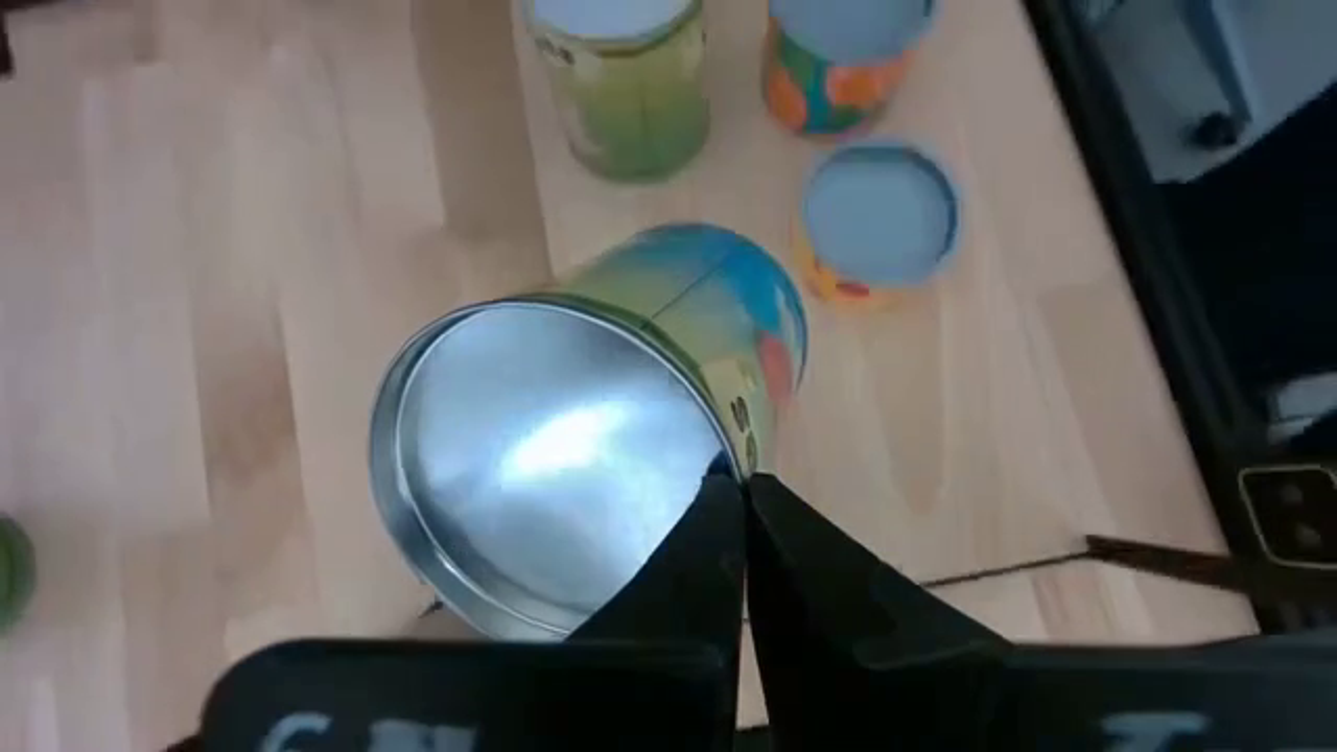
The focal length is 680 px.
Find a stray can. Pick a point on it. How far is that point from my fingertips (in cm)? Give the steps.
Where the fingertips would meet: at (737, 500), depth ≈ 11.0 cm
Stray can: at (592, 389), depth ≈ 11.9 cm
Forward = object depth - fingertip depth = 11.9 - 11.0 = 0.9 cm
Right of the fingertips ≈ -2.5 cm
Down from the fingertips ≈ -1.8 cm
Distance = √(forward² + right² + down²) = √(0.9² + (-2.5)² + (-1.8)²) = 3.2 cm
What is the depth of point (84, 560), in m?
0.323
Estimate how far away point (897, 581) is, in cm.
7.0
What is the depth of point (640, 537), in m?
0.123
